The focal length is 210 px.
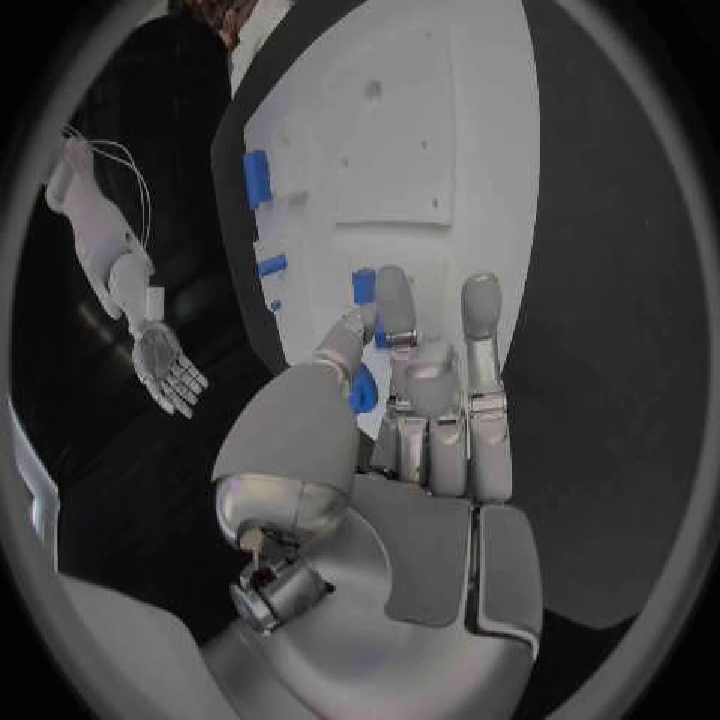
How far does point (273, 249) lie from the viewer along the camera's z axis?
279 millimetres

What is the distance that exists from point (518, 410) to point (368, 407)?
0.489ft

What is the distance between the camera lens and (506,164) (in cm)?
7.3

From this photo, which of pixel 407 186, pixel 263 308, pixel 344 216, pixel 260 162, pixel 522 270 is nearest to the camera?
pixel 522 270

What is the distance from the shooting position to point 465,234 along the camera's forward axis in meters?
0.106

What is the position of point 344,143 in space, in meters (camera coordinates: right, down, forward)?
(-0.015, -0.139, 0.127)

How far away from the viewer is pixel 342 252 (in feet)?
0.614

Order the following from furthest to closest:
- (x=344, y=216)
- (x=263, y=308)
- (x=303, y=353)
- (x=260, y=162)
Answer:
1. (x=263, y=308)
2. (x=303, y=353)
3. (x=260, y=162)
4. (x=344, y=216)

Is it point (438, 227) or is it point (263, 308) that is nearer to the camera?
point (438, 227)

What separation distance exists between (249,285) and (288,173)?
1.226 feet

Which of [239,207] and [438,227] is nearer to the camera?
[438,227]

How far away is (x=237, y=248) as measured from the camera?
456 mm

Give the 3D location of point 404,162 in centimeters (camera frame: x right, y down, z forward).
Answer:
(2.6, -10.1, 10.6)

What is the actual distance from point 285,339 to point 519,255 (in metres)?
0.373

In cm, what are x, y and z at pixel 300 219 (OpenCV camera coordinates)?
(-7.4, -13.3, 21.4)

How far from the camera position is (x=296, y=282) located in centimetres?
26.5

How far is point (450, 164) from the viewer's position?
0.292 ft

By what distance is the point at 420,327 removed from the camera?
15.6cm

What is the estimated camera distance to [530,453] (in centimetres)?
12.4

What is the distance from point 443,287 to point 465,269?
20 millimetres

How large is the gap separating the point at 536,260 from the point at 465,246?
0.143ft

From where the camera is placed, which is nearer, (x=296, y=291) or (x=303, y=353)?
(x=296, y=291)

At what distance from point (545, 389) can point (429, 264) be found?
0.106 meters
